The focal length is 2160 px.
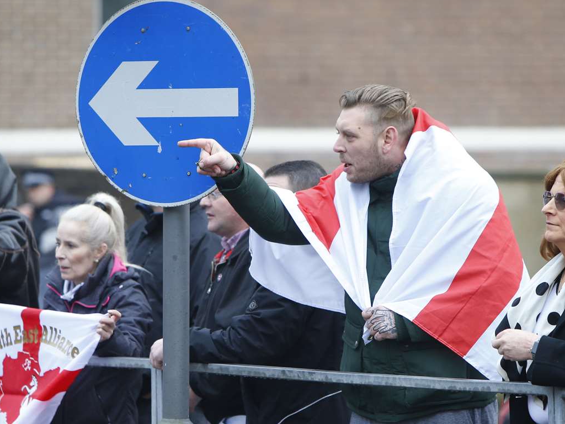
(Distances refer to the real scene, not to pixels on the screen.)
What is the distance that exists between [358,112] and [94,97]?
4.34ft

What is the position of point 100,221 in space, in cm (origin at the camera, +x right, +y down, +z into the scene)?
(-88, 4, 1047)

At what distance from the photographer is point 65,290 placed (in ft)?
34.9

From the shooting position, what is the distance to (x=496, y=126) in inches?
1245

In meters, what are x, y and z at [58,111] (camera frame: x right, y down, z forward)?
(-3.22, -1.44, 31.14)

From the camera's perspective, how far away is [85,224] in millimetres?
10394

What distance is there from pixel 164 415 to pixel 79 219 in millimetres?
3004

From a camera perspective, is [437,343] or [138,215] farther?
[138,215]

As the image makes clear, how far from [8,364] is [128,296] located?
0.82 m

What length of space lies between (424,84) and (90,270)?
834 inches

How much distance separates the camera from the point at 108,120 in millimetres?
7437

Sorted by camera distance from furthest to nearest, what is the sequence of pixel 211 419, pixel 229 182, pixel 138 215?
pixel 138 215
pixel 211 419
pixel 229 182

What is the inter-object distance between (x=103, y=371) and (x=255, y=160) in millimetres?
21993

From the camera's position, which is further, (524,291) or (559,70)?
(559,70)

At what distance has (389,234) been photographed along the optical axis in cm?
832

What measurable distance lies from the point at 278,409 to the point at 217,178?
6.38 ft

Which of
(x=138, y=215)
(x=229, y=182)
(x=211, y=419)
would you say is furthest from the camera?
(x=138, y=215)

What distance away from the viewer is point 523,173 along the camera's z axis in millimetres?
29965

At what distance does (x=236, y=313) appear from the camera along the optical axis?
30.6ft

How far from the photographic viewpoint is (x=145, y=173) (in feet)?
24.1

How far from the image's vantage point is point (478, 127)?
31567 millimetres

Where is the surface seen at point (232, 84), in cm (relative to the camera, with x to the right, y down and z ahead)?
(-17, -43, 725)

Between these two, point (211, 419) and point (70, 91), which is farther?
point (70, 91)
